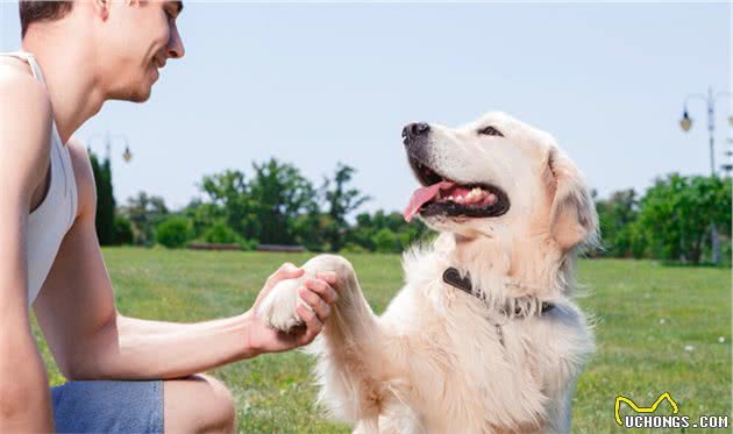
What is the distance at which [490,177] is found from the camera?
12.0ft

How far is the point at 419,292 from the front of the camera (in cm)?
347

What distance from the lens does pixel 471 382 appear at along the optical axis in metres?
3.26

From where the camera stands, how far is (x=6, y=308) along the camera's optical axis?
5.73ft

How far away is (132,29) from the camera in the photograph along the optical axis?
2.17 meters

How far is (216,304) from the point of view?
11.3 meters

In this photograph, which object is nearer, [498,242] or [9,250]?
[9,250]

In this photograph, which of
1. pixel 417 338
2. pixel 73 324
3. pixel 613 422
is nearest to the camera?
pixel 73 324

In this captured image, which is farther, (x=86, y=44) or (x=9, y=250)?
(x=86, y=44)

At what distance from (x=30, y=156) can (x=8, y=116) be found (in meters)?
0.09

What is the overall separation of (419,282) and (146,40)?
1.64 metres

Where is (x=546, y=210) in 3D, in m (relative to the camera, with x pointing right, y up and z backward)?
(0.69, 0.03, -3.62)

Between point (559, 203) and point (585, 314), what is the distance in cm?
49

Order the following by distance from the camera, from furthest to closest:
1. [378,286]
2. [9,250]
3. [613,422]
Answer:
1. [378,286]
2. [613,422]
3. [9,250]

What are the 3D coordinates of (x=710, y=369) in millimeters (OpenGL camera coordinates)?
(2679, -1188, -7328)

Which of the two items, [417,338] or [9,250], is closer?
[9,250]

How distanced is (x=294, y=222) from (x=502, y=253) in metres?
29.4

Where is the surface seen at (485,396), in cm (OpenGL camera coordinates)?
(41, -62, -326)

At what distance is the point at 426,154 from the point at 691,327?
26.8ft

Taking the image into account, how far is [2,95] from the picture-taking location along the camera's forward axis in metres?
1.85

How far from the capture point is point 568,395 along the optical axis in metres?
3.50

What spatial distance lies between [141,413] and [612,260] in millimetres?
31449

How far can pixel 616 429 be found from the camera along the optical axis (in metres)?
4.80
